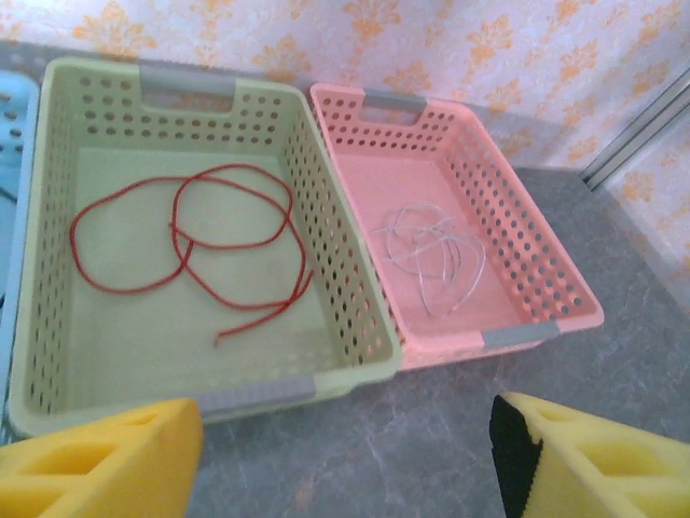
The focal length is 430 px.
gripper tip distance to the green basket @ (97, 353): 25.8 centimeters
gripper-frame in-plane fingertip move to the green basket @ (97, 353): 17.0 centimeters left, 11.1 centimeters down
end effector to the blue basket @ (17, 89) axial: 25.4 centimeters
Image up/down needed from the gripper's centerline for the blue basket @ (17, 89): up
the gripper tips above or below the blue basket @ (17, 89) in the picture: below
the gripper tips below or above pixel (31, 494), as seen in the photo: above
